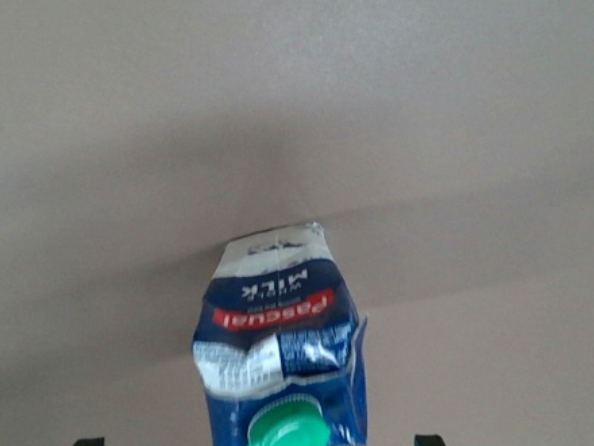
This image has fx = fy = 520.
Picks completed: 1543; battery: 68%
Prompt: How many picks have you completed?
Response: 1543 picks.

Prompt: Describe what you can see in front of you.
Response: A blue and white carton of Pascual whole milk with a green cap is on a plain greyish surface, appearing upside down in the view. Soft shadows fall across the surface around it. Two dark tips show at the bottom edge, likely the ends of your gripper's fingers.

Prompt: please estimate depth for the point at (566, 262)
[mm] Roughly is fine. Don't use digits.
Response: four hundred one millimetres

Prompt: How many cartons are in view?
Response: One.

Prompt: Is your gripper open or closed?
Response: It looks open.

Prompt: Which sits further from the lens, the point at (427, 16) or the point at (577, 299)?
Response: the point at (577, 299)

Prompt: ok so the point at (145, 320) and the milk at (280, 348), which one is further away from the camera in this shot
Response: the point at (145, 320)

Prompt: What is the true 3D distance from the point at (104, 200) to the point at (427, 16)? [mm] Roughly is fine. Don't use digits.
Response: two hundred fifty-eight millimetres

